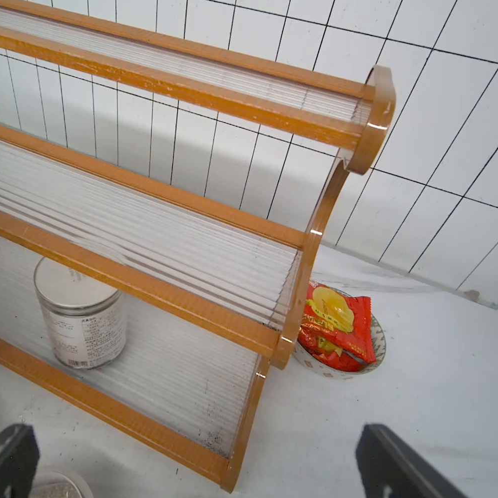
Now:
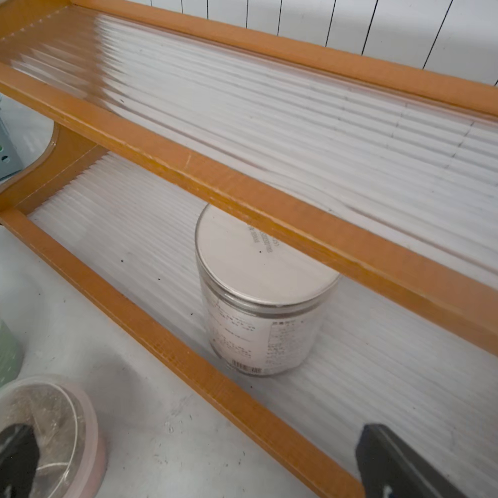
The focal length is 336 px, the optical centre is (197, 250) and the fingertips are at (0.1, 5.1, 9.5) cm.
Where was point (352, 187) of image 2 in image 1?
[132, 249]
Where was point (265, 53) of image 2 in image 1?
[83, 167]
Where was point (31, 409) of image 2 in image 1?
out of view
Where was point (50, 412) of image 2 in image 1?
out of view
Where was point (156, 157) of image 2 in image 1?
[4, 228]
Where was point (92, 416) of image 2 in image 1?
out of view
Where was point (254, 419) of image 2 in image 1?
[82, 394]
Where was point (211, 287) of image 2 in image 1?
[45, 305]
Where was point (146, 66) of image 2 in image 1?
[2, 170]
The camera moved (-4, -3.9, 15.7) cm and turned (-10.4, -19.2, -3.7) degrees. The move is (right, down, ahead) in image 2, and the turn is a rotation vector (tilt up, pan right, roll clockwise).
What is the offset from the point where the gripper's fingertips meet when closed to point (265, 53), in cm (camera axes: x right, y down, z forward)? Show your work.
In image 1: (83, 167)
Lens distortion: small
Without the rotation = (83, 167) rotated by (10.4, 19.2, 3.7) degrees = (204, 101)
Parallax in x = 204 − 265 = -61 px
Pixels from centre = 204 − 197 = 7 px
Depth = (focal length × move right − pixels from centre × move ahead) ÷ parallax = (336 × (-4) − 7 × 15.7) ÷ (-61) = (-1344 − 109.9) ÷ (-61) = -1453.9 ÷ (-61) = 23.8 cm
Right of the camera ≈ 4.9 cm
Down from the camera ≈ -13.0 cm
From the fingertips = (right, down, depth) − fingertips = (4.9, -13.0, 23.8) − (0.1, 5.1, 9.5) = (4.8, -18.1, 14.3) cm
Between the fingers? no
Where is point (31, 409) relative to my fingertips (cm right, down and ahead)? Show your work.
In image 1: out of view, so can't triangulate
Estimated depth ≈ 20.6 cm
Right of the camera ≈ -10.2 cm
Down from the camera ≈ 9.1 cm
From the fingertips = (right, down, depth) − fingertips = (-10.2, 9.1, 20.6) − (0.1, 5.1, 9.5) = (-10.3, 4.0, 11.1) cm
Between the fingers? no
